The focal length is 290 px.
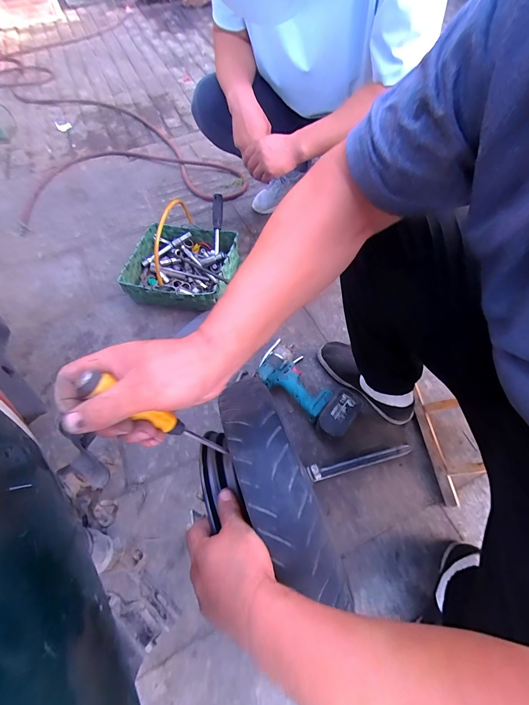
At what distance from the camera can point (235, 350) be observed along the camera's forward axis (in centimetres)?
27.1

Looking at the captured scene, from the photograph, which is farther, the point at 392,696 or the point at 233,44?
the point at 233,44

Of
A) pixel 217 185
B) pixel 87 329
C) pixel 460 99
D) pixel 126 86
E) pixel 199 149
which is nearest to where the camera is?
pixel 460 99

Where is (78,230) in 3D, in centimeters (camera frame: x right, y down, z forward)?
(-74.0, -48.5, 115.4)

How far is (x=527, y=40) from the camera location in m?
0.165

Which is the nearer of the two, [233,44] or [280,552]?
[280,552]

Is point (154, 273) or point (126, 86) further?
point (126, 86)

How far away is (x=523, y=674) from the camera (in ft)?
0.540

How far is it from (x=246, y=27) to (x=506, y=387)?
1014 millimetres

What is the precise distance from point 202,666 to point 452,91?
0.833 m

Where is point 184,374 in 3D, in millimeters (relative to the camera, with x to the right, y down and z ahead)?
(-67, 19, 241)

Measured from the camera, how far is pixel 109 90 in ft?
6.098

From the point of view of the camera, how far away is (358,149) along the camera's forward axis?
269mm

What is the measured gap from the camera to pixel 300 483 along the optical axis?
0.312m

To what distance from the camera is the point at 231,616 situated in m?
0.236

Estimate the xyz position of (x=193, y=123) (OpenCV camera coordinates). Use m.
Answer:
(-0.413, -1.326, 1.679)

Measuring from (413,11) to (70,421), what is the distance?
0.849m

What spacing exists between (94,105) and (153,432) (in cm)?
237.5

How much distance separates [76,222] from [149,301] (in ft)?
2.046

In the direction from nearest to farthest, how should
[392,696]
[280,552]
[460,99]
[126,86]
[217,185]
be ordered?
1. [392,696]
2. [460,99]
3. [280,552]
4. [217,185]
5. [126,86]

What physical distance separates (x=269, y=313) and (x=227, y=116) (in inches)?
35.04

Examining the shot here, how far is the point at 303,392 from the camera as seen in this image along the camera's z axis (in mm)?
706

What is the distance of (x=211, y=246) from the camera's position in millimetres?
1022
